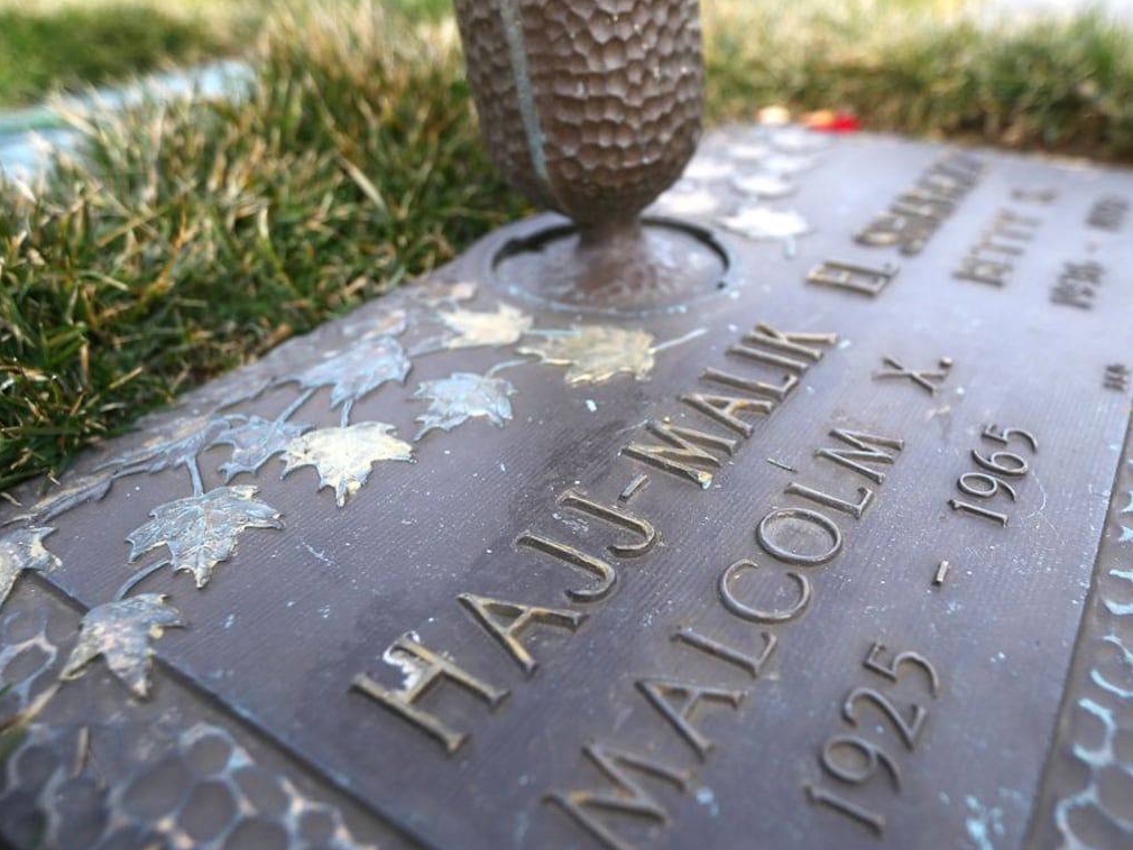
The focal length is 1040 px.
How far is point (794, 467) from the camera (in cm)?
33.9
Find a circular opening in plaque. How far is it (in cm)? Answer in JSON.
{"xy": [614, 267], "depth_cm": 44.0}
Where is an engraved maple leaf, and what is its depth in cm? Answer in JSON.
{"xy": [203, 527], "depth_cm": 31.6}
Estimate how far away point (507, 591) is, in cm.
29.6
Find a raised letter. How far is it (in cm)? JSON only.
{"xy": [422, 683], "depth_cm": 27.0}
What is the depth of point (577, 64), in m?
0.378
